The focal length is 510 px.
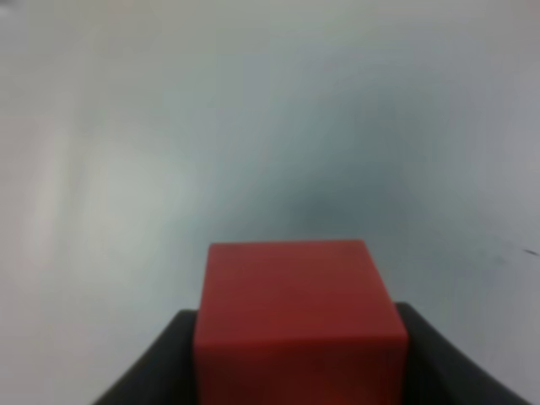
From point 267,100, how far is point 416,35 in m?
0.074

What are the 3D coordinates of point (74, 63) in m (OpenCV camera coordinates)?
(-0.084, -0.060, 0.222)

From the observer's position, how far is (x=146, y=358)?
0.116m

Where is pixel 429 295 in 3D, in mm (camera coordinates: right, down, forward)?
(77, 45, 252)

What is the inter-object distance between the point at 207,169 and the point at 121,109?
0.046 meters

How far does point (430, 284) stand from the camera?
0.252 m

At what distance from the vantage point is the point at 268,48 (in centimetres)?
23.0

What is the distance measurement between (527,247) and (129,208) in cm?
19.2

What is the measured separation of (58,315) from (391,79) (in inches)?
7.36

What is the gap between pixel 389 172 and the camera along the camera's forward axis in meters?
0.244

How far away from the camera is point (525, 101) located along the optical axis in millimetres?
246

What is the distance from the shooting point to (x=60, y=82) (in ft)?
0.732

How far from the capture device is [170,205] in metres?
0.235

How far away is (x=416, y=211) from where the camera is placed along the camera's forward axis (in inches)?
9.73

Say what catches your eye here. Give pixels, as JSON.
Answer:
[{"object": "red cube", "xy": [295, 321]}]
